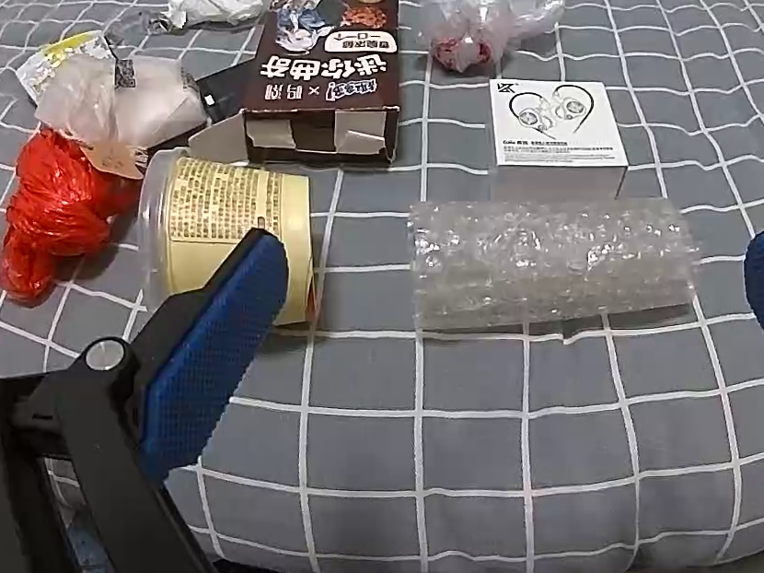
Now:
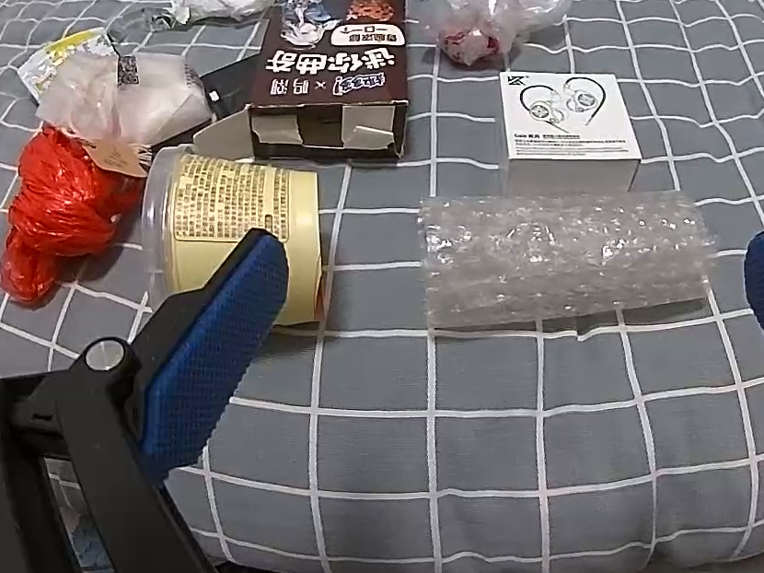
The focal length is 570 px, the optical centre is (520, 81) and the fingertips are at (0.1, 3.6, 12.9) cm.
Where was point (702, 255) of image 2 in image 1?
[687, 262]
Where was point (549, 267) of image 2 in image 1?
[535, 272]
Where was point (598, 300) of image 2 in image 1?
[583, 305]
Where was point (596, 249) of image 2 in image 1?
[582, 254]
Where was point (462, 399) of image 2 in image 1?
[448, 399]
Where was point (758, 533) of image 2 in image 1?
[740, 537]
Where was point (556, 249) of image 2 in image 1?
[542, 254]
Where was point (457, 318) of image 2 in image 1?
[444, 320]
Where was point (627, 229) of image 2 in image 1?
[612, 235]
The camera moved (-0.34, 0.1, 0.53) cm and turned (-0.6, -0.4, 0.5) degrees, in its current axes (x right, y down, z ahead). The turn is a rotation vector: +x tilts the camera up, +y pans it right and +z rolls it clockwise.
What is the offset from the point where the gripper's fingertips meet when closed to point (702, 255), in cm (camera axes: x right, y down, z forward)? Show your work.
In image 1: (687, 262)
Lens distortion: too large to triangulate
Depth by eye ≈ 25.1 cm
Right of the camera ≈ 8.6 cm
Down from the camera ≈ 8.3 cm
Offset = (right, down, depth) - fingertips = (8.6, 8.3, 25.1) - (0.1, 3.6, 12.9) = (8.5, 4.7, 12.2) cm
If I closed now, would that point be between the fingertips? no
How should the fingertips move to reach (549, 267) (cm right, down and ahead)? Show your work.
In image 1: (535, 272)
Lens distortion: small
Corrected for the turn = (535, 272) rotated by (0.6, 0.4, -0.5) degrees = (541, 265)
Disparity in x = 541 - 549 = -8 px, too small to triangulate
Depth by eye ≈ 23.9 cm
Right of the camera ≈ 1.3 cm
Down from the camera ≈ 8.2 cm
Offset = (right, down, depth) - fingertips = (1.3, 8.2, 23.9) - (0.1, 3.6, 12.9) = (1.2, 4.6, 11.0) cm
If I closed now, would that point be between the fingertips? no
